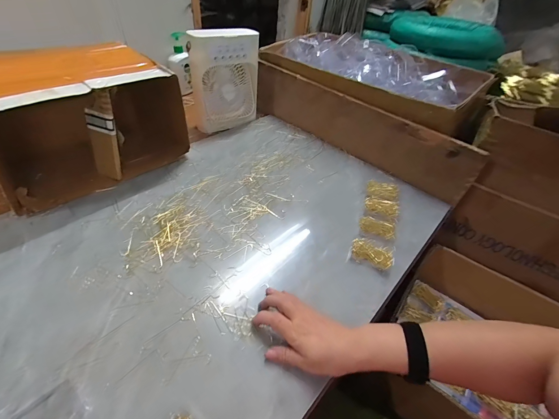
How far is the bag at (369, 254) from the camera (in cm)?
51.5
